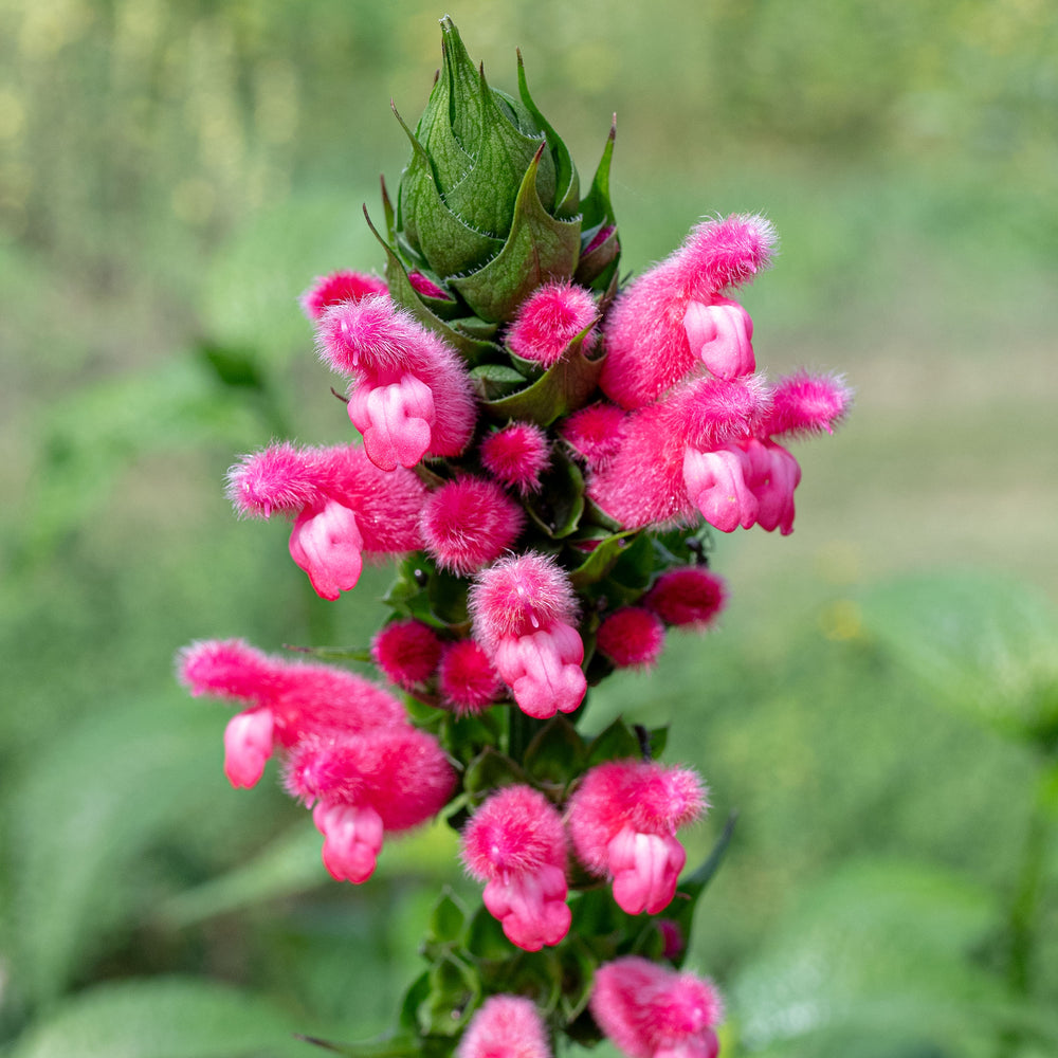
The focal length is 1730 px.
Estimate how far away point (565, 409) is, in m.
0.203
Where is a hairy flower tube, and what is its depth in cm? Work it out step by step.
Pixel: (280, 700)
Endpoints: (181, 679), (403, 719)
Size in the image = √((403 − 181)² + (719 − 679)²) = 226 px
Real size ≈ 2.9 cm
Distance from the camera = focal length × real size / size in the image = 1730 × 2.9 / 226 = 22.2 cm
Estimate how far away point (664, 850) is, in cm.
19.9
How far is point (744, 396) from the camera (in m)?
0.192
